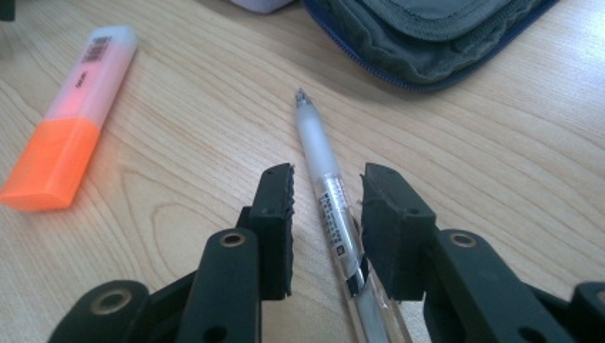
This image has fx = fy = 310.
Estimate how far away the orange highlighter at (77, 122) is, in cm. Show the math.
Real size: about 2.6 cm
Opposite edges: (50, 106), (99, 135)
Size in the image = sqrt((99 - 50)^2 + (135 - 106)^2) = 57 px
Depth = focal length * real size / size in the image = 310 * 2.6 / 57 = 14.1 cm
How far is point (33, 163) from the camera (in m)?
0.12
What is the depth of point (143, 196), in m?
0.13
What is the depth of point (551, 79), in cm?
14.9
